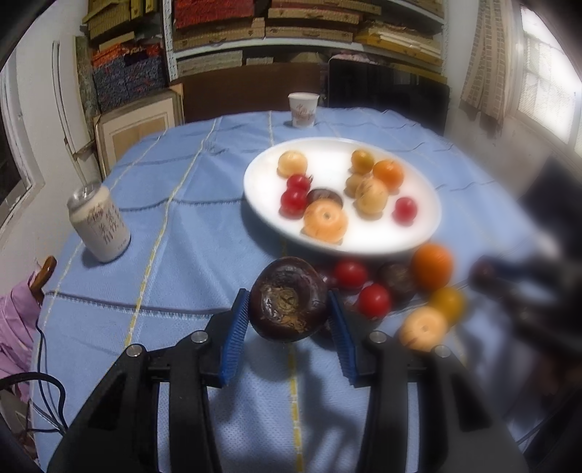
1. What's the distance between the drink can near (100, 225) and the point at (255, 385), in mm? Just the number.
229
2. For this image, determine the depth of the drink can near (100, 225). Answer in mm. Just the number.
186
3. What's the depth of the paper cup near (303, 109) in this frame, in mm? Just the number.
457
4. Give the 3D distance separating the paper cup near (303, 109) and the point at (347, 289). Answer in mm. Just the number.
438
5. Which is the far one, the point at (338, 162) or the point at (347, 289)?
point at (338, 162)
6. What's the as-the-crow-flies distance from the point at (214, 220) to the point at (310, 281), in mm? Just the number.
186
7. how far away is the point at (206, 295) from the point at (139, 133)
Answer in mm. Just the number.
1346
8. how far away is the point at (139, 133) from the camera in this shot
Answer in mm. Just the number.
1012
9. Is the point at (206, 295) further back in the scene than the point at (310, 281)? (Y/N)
Y
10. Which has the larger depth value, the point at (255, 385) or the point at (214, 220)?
point at (214, 220)
